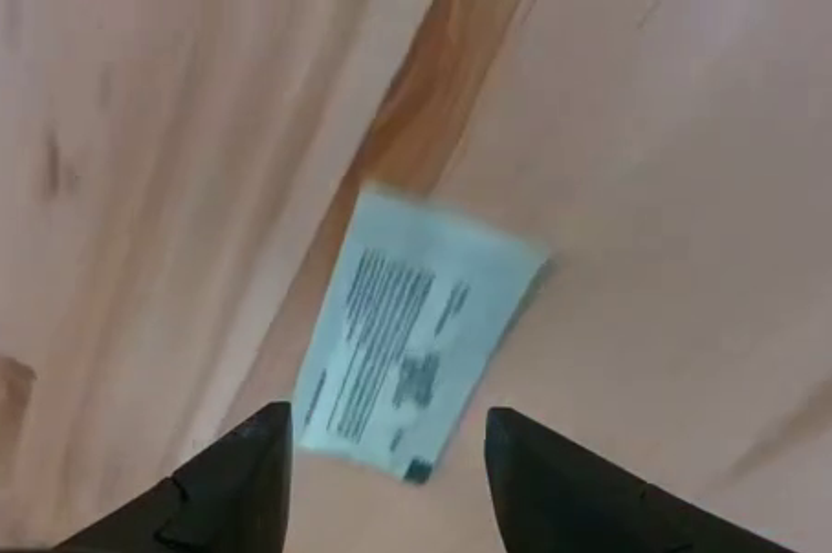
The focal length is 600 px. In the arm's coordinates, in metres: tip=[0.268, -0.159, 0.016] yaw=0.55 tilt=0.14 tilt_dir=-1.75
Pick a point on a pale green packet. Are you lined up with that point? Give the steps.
Pale green packet: pixel (435, 275)
Going straight down, the gripper lands at: (399, 353)
Gap right in the picture ≈ 0.008 m
Gap up in the picture ≈ 0.020 m
Picture right, in the arm's axes = (cos(yaw), sin(yaw)) = (cos(0.55), sin(0.55)) = (0.853, 0.523)
Picture up, in the arm's axes = (-sin(yaw), cos(yaw)) = (-0.523, 0.853)
Move = gap right · picture right + gap up · picture up = 0.008 · (0.853, 0.523) + 0.020 · (-0.523, 0.853) = (-0.004, 0.021) m
New position = tip + move = (0.268, -0.159) + (-0.004, 0.021) = (0.264, -0.138) m
Distance to move = √((-0.004)² + 0.021²) = 0.021 m
Lined up (within 0.02 m)? 0.021 ≥ 0.02, so no
